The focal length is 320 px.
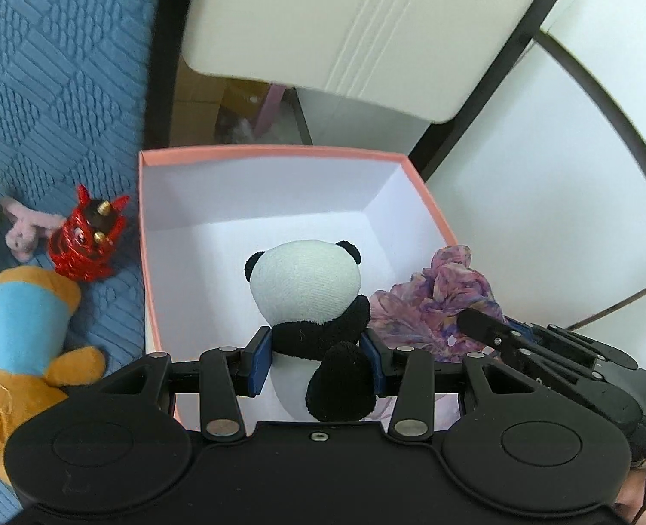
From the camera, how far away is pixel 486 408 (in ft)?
0.21

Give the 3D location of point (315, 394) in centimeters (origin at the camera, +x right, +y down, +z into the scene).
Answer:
(-0.3, 5.0, 11.4)

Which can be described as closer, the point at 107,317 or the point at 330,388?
the point at 330,388

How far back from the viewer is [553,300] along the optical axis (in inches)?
12.68

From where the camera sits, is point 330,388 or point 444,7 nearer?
point 330,388

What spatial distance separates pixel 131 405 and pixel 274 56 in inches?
10.98

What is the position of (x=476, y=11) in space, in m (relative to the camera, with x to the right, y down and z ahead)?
(0.161, -0.260, 0.229)

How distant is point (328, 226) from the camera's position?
375mm

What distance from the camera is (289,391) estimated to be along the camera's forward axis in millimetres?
128

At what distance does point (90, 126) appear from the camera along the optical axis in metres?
0.22

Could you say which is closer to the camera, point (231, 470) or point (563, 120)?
point (231, 470)

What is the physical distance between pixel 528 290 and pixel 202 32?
458 mm

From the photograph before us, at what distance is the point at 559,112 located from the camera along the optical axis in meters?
0.29

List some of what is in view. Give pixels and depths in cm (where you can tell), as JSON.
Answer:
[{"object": "orange-and-blue plush", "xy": [28, 325]}, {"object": "scarf", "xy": [441, 296], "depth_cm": 22.1}, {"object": "panda", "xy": [307, 287], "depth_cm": 12.6}, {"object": "blue bedspread", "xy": [62, 93]}, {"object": "pink box", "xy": [273, 151], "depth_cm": 24.4}, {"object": "white panel", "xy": [363, 42], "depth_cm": 24.6}]

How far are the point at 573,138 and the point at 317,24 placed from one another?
322mm

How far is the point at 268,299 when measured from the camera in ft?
0.43

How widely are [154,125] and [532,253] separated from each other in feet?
1.50

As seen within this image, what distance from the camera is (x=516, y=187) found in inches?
14.62
